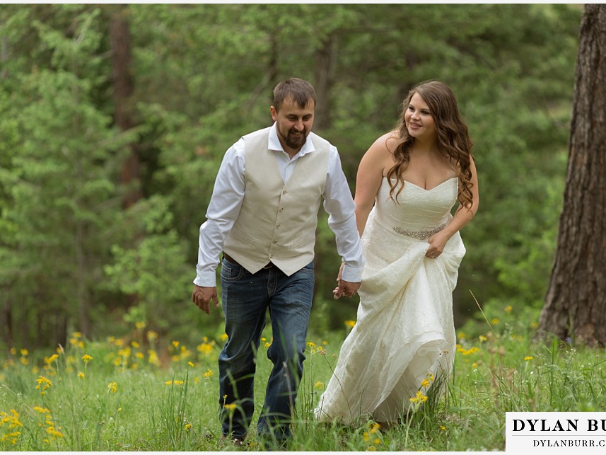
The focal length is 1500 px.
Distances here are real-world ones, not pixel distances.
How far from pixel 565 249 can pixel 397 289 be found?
4180 millimetres

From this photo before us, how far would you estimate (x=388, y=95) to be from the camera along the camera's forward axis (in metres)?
33.2

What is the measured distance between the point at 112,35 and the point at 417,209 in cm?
2728

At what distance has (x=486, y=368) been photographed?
11605 mm

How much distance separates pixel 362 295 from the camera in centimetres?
907

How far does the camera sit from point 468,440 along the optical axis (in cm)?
762

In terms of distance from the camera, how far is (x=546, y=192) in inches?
1340

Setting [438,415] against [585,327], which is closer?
[438,415]

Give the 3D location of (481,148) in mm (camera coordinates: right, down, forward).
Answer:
(3476, -1525, 29146)

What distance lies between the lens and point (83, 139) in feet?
100

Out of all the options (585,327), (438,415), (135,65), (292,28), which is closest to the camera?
(438,415)

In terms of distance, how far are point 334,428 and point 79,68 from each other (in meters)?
26.1

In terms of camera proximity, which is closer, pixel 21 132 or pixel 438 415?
pixel 438 415

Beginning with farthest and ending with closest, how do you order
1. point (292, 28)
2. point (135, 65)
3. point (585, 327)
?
point (135, 65), point (292, 28), point (585, 327)

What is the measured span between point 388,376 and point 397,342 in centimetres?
20

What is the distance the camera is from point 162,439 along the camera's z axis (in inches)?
329

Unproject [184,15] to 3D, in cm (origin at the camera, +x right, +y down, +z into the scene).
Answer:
(-211, -375, 2662)

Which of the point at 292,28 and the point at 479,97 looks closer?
the point at 292,28

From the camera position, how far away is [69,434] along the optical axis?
8.11 metres

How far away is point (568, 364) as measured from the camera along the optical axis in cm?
907

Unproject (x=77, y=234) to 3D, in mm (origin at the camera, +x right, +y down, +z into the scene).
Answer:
(-4829, 151, 32140)

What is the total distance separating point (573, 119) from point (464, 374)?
2.75 m

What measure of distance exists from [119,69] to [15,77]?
2.52 metres
